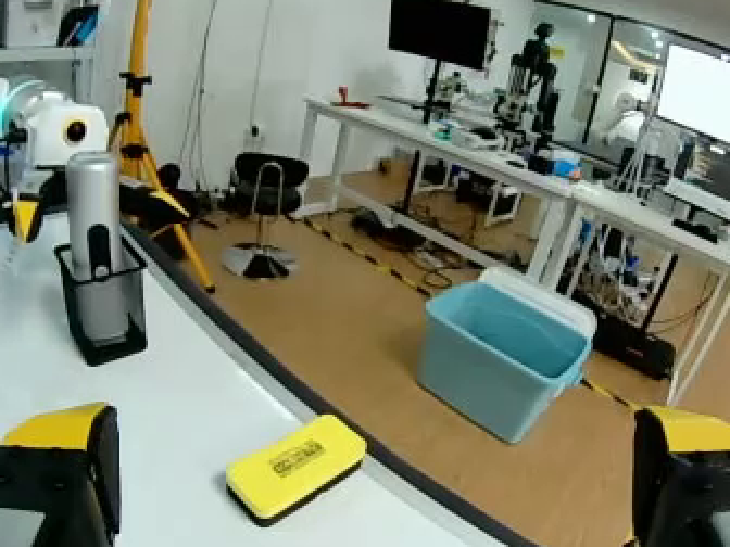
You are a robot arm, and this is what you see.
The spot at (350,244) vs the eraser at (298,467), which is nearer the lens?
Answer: the eraser at (298,467)
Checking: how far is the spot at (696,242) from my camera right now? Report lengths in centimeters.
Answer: 139.3 centimeters
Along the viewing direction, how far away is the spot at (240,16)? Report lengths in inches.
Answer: 96.0 inches
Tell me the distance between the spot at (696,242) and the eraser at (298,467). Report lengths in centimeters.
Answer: 169.3 centimeters
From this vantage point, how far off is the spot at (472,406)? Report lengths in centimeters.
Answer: 150.0 centimeters
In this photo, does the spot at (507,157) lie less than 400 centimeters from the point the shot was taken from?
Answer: yes
